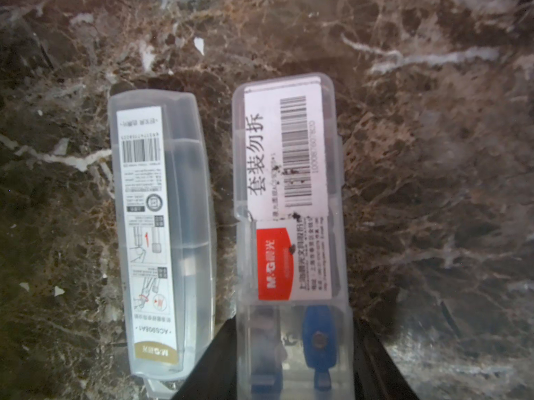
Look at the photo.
Q: What distance separates the white label at [140, 122] from the camera?
a. 0.153 meters
b. 0.070 meters
c. 0.104 meters
d. 0.048 meters
A: c.
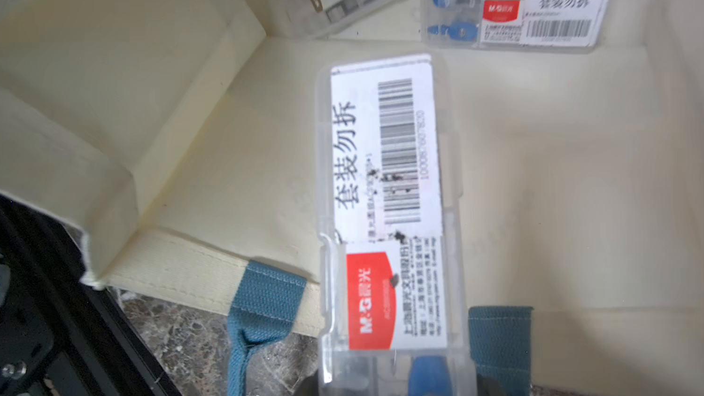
Q: What distance separates the white label at [386, 175] from the camera?
a. 0.177 meters
b. 0.090 meters
c. 0.126 meters
d. 0.248 meters
A: b.
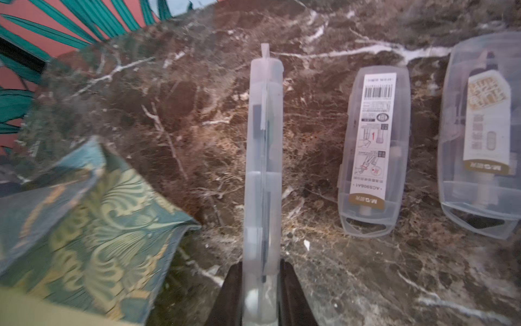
Q: What distance separates the white label at [375, 121] from the camera?
a. 0.155 meters
b. 0.086 meters
c. 0.277 meters
A: a.
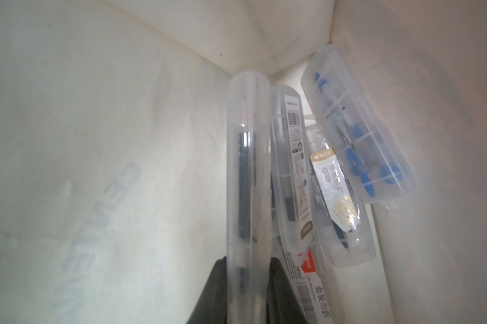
Q: What distance separates the white label at [329, 173] from the camera?
a. 0.170 meters
b. 0.087 meters
c. 0.331 meters
A: a.
